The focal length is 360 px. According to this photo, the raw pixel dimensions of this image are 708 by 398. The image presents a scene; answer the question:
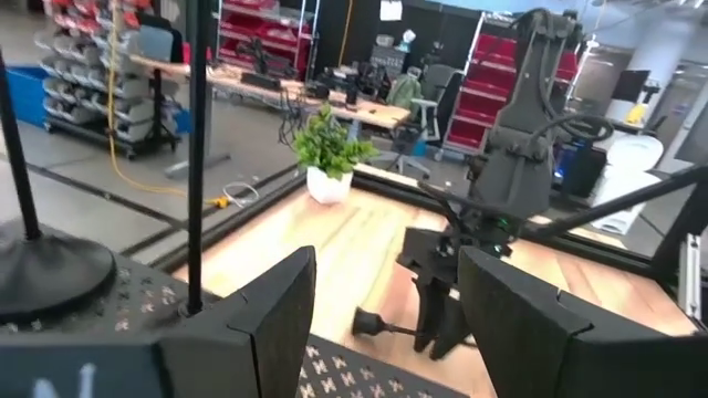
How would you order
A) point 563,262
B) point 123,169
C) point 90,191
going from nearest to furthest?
point 563,262 < point 90,191 < point 123,169

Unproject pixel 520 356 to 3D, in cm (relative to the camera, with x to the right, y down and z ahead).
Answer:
(3.3, 3.2, 7.3)

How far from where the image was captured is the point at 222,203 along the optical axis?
2.44 m

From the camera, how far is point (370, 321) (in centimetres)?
38.9

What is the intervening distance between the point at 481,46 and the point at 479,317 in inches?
186.29

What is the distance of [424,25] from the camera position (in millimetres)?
4384

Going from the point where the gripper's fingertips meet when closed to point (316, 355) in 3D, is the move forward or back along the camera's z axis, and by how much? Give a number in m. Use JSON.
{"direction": "forward", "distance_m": 0.086}

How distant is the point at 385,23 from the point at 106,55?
10.569ft

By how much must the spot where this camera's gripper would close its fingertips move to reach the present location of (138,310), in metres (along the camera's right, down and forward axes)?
(-0.132, 0.041, 0.089)

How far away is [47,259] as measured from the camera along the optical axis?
193 mm

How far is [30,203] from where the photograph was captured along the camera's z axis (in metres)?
0.18

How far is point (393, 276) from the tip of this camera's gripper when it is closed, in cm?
42.5

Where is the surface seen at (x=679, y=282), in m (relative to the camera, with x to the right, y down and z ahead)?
(0.583, 0.145, 0.640)

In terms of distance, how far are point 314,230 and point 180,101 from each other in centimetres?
329.5

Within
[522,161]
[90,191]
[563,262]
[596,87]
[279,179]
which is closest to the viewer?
[522,161]

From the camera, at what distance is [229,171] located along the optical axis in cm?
294.0

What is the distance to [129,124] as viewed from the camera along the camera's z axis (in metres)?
2.62

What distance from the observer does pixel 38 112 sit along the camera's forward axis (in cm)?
286.7

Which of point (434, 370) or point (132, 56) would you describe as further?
point (132, 56)

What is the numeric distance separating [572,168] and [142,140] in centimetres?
415.7

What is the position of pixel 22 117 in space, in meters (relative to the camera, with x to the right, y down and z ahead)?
(-2.753, -0.696, 2.921)

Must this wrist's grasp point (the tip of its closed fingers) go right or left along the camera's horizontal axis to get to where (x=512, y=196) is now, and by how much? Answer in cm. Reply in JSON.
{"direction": "right", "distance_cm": 12.9}

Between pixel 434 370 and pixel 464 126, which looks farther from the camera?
pixel 464 126

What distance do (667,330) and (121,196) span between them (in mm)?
2594

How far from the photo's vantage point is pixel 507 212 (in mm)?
316

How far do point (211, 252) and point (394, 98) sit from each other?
330.5cm

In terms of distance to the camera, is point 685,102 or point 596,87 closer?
point 685,102
